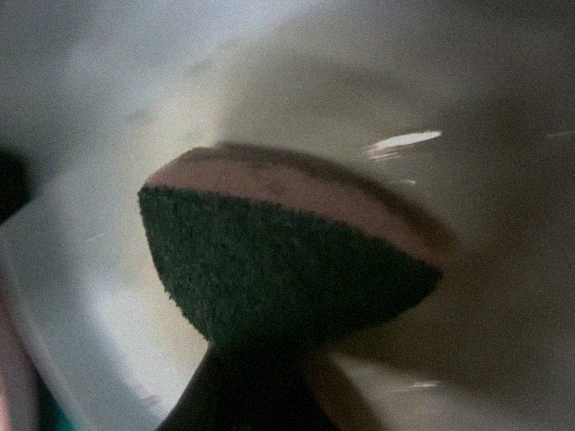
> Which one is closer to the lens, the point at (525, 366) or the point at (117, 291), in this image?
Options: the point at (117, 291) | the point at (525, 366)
the point at (525, 366)
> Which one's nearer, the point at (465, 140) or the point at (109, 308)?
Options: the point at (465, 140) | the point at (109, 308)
the point at (465, 140)
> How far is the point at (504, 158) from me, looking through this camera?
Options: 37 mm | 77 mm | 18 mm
77 mm
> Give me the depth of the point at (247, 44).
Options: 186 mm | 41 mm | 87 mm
87 mm
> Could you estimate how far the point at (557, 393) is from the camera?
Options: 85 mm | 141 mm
85 mm
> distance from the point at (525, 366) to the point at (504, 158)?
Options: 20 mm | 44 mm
44 mm
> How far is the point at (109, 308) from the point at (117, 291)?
9 mm
